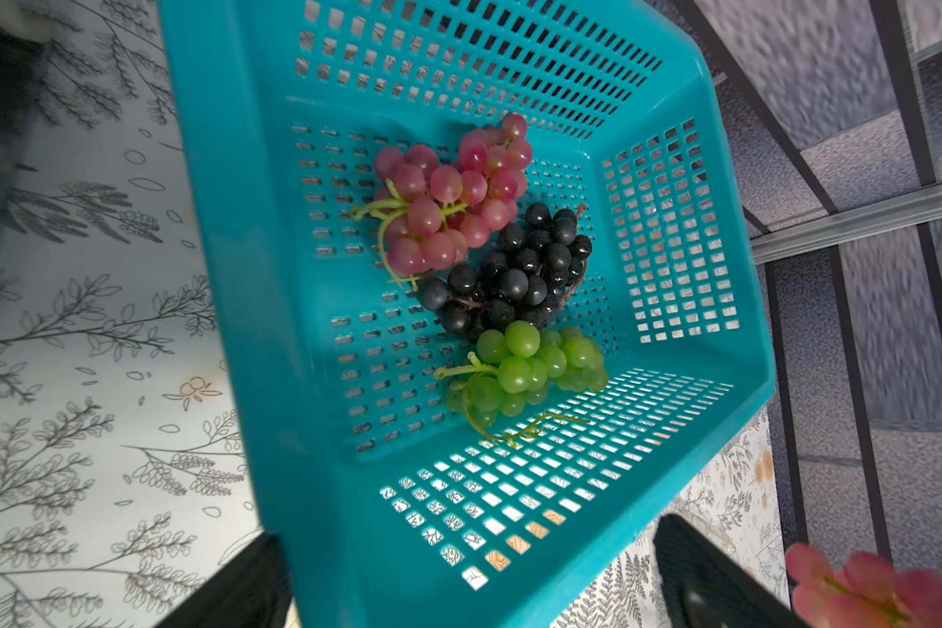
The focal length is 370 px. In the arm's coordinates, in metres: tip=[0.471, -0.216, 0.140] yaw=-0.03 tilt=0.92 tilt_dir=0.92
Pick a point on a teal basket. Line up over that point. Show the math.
Teal basket: pixel (447, 538)
Spot straight below the gripper: (349, 483)
Offset right in the picture ≈ 0.021 m
Offset up in the picture ≈ -0.014 m
Picture right, in the arm's axes = (cos(yaw), sin(yaw)) = (cos(-0.03), sin(-0.03)) = (1.000, -0.030)
Picture up, in the arm's axes = (-sin(yaw), cos(yaw)) = (0.030, 1.000)
Move = offset right × picture right + offset up × picture up = 0.021 × (1.000, -0.030) + (-0.014) × (0.030, 1.000) = (0.021, -0.015) m
Goal = tip + move = (0.471, -0.216) + (0.021, -0.015) = (0.492, -0.231) m
Length of the move = √(0.021² + (-0.015)²) = 0.026 m
Lined up before the move (within 0.02 m)? 0.026 ≥ 0.02, so no
